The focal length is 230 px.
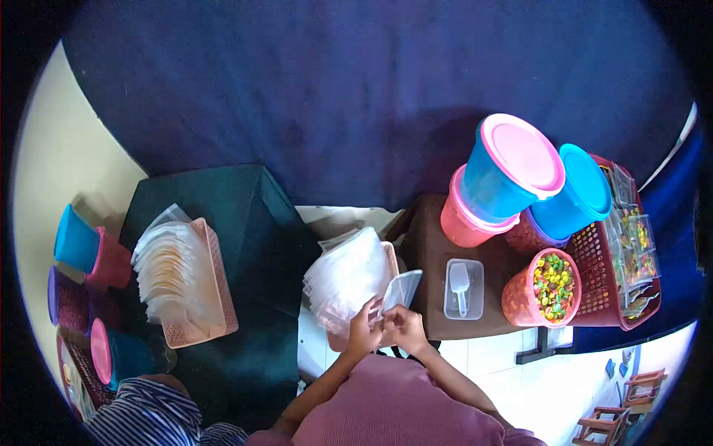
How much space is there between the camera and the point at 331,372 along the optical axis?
1.109 feet

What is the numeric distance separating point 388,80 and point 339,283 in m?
0.543

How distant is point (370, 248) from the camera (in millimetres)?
675

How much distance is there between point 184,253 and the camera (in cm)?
38.2

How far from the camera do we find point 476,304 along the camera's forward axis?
0.543m

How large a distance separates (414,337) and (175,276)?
488mm

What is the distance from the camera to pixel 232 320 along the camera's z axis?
43.3 centimetres

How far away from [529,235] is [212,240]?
0.879 metres

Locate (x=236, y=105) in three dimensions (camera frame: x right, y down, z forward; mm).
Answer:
(-321, -282, 468)

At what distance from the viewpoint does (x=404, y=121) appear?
20.54 inches

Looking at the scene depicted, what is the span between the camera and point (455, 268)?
0.597 m

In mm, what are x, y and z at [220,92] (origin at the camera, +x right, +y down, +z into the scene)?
(-361, -312, 433)

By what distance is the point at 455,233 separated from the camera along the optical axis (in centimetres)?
66.1

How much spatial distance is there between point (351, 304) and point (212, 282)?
39.3cm

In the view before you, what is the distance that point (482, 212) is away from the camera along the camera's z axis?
0.481 metres

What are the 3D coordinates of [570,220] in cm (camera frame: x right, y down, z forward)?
(56.7, 1.3, 42.4)
